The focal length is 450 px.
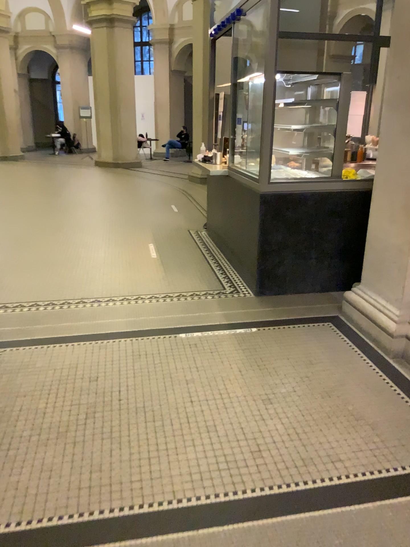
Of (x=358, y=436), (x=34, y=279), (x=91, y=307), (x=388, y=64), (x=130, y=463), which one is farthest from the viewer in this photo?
(x=34, y=279)

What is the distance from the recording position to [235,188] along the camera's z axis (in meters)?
4.60

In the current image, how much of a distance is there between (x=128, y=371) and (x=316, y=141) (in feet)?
9.81

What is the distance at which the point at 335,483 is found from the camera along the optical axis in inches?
79.0

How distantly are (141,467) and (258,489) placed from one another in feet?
1.77

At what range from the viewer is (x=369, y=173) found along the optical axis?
12.0ft

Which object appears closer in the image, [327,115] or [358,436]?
[358,436]

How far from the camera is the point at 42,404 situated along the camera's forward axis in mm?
2549

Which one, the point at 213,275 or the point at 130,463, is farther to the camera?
the point at 213,275

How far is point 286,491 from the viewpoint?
1958mm

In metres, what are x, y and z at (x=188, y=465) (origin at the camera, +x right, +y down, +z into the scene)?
(-0.07, 0.92, 2.10)

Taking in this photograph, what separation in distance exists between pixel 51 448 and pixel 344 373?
69.8 inches

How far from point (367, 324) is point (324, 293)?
90 centimetres

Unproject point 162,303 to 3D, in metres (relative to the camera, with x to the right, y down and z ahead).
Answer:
(-0.37, 0.31, 3.97)

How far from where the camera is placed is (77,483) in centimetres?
200

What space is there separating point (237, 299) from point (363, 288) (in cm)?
111

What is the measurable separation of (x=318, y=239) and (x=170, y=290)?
1.42m

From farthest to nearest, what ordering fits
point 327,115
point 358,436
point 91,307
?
point 327,115
point 91,307
point 358,436

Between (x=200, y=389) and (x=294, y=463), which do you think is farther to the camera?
(x=200, y=389)

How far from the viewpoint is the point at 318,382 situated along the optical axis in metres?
2.78

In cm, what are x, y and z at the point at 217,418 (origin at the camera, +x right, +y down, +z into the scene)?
(7, 81, 244)

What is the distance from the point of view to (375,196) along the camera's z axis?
327 centimetres

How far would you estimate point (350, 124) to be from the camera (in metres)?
3.89
